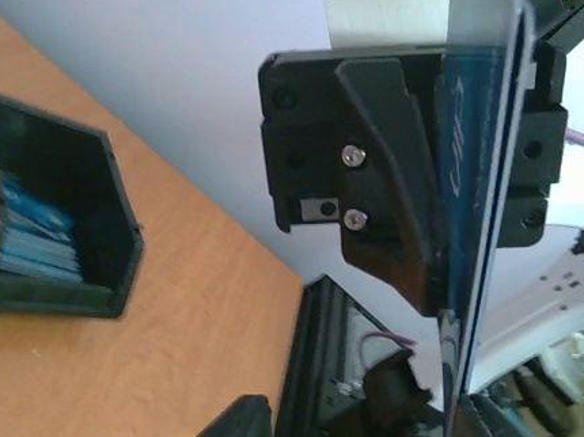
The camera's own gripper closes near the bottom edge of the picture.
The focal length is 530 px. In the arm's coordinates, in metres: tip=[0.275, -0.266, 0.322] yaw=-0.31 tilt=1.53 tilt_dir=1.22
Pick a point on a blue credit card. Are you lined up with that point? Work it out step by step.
Blue credit card: at (489, 35)
Spot straight below the gripper: (358, 428)
Error right in the picture ≈ -0.035 m, ignoring height (the point only appears right of the landing spot because of the viewpoint)
Error up in the picture ≈ 0.005 m
Picture right, in the arm's axes = (cos(yaw), sin(yaw)) = (cos(-0.31), sin(-0.31)) = (0.952, -0.305)
Picture up, in the arm's axes = (-sin(yaw), cos(yaw)) = (0.305, 0.952)
Move = error right * picture right + error up * picture up = -0.035 * (0.952, -0.305) + 0.005 * (0.305, 0.952) = (-0.032, 0.015) m
Goal = tip + move = (0.275, -0.266) + (-0.032, 0.015) = (0.243, -0.251) m
Length of the move = sqrt((-0.032)^2 + 0.015^2) = 0.035 m
Lined up (within 0.02 m)? 0.035 >= 0.02, so no
